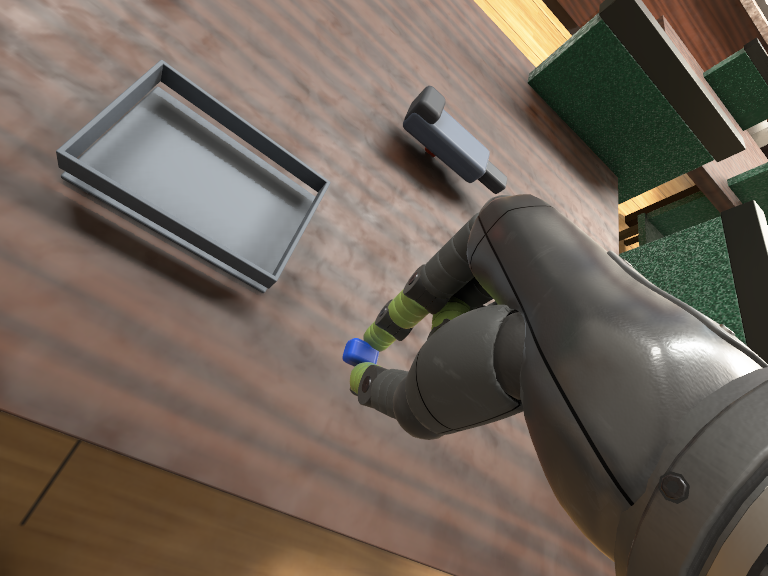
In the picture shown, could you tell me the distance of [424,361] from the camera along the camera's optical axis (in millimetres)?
113

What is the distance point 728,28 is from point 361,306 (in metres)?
4.089

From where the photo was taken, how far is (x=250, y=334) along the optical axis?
1.180 feet

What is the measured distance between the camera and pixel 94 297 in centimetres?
30.4

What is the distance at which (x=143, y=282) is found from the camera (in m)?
0.325

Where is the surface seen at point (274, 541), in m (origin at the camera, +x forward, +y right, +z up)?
(0.979, -0.267, -0.619)

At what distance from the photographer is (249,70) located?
45.0cm

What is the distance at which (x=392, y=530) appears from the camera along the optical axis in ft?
1.234

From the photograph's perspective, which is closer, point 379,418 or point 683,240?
point 379,418

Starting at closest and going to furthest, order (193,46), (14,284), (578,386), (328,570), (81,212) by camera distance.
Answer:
1. (578,386)
2. (14,284)
3. (81,212)
4. (193,46)
5. (328,570)

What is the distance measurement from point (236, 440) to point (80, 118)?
29.9 centimetres

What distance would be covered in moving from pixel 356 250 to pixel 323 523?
0.883 ft

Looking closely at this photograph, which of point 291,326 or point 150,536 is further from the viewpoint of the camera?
point 150,536

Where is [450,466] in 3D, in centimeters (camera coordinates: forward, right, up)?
(43.4, 7.2, -19.3)

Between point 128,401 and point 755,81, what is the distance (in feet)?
8.879

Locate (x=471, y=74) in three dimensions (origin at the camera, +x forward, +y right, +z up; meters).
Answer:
(0.718, 0.157, 0.382)

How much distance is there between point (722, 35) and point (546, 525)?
4.069 metres

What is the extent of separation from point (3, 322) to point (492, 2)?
318.9 centimetres

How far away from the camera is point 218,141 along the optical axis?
0.396 metres

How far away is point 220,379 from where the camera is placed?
335 millimetres

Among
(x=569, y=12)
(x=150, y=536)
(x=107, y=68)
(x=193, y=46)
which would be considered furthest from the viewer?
(x=569, y=12)

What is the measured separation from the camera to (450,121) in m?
0.535

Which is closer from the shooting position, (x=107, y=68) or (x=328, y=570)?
(x=107, y=68)
